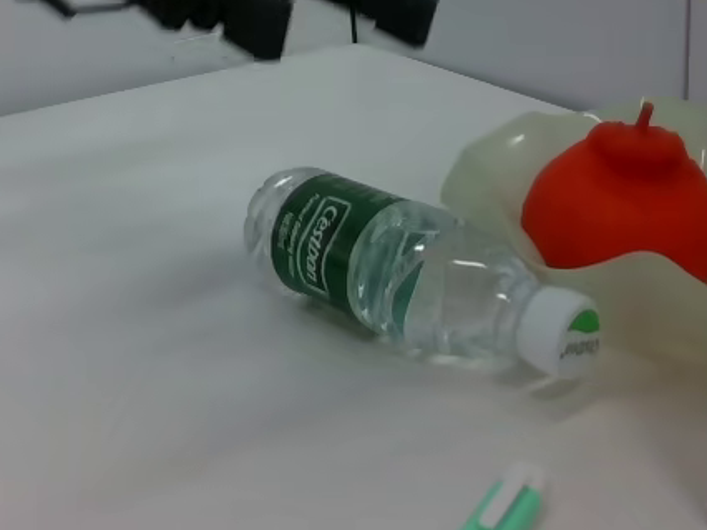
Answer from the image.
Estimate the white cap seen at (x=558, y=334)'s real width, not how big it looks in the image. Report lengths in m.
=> That'd be about 0.03 m.
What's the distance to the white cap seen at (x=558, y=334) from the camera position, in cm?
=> Somewhere near 36 cm.
